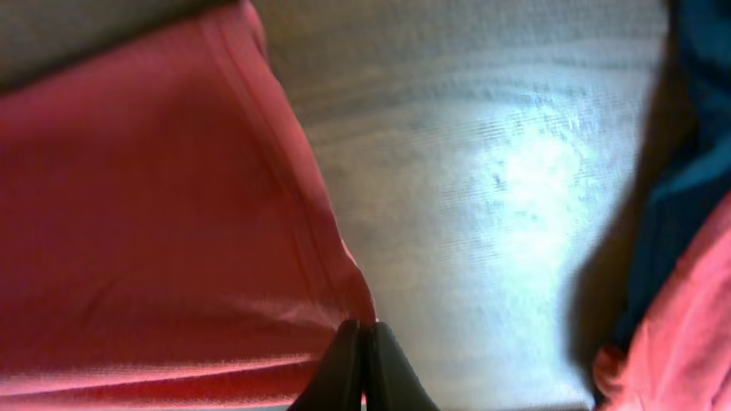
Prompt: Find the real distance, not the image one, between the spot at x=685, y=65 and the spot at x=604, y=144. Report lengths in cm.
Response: About 3.5cm apart.

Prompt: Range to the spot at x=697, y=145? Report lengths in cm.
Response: About 13.5cm from the camera.

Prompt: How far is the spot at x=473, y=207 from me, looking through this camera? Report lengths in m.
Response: I'd say 0.170m.

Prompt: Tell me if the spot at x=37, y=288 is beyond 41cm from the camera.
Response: no

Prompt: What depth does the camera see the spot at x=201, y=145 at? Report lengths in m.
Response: Depth: 0.140m.

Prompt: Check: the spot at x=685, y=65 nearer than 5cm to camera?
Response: no

